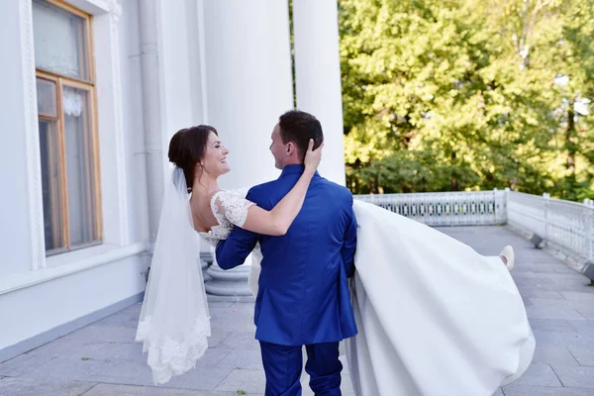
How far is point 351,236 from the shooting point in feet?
9.15

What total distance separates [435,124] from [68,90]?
14.5 meters

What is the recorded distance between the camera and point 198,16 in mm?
8133

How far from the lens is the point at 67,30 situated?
656 centimetres

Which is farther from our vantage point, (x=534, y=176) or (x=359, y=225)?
(x=534, y=176)

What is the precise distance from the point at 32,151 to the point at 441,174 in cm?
1678

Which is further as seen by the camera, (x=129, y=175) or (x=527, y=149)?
(x=527, y=149)

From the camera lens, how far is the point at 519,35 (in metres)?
22.0

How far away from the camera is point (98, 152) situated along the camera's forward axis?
6980 millimetres

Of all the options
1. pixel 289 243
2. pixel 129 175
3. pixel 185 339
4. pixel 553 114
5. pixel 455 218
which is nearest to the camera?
pixel 289 243

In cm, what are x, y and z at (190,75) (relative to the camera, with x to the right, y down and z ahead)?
(-152, -174, 826)

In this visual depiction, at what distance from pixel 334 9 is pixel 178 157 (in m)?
6.59

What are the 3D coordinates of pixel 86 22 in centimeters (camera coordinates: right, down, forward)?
(-249, -208, 685)

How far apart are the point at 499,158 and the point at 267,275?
61.9 feet

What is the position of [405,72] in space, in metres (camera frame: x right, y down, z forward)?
(3.68, -4.26, 19.69)

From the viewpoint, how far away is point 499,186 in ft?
72.9

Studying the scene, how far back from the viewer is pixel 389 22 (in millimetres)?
18828

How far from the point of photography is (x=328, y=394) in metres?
2.83

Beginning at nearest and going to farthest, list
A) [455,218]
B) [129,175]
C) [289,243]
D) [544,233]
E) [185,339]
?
[289,243], [185,339], [129,175], [544,233], [455,218]

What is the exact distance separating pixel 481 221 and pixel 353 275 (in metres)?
16.2

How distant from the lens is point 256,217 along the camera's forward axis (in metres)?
2.51

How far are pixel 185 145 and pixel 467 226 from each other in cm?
1619

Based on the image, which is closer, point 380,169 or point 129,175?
point 129,175
